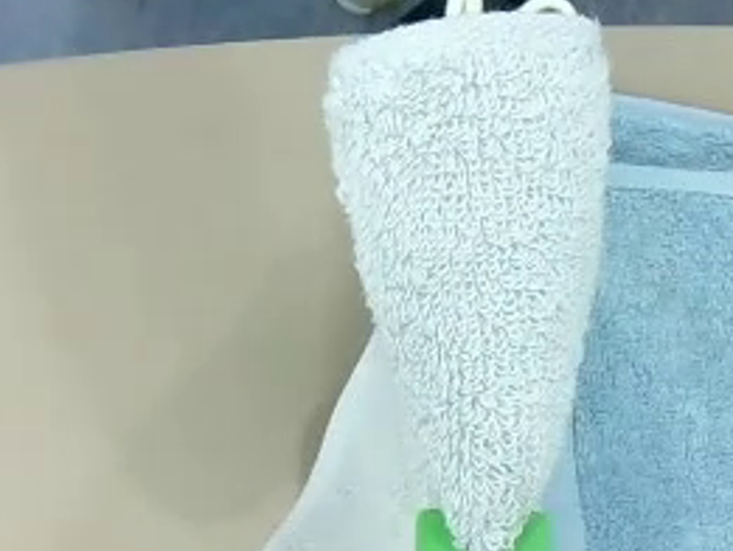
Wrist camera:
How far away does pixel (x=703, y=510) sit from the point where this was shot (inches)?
12.4 inches.
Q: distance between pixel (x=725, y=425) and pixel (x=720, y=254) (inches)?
2.2 inches.
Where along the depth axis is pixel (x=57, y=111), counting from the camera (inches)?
13.5 inches.
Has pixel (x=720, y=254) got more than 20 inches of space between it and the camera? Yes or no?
No.
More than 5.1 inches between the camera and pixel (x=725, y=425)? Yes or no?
Yes.
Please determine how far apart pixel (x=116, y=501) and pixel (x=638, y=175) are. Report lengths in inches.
8.3 inches.
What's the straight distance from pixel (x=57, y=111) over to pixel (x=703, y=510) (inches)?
10.2 inches.
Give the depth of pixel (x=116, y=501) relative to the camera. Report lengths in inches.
13.8 inches.
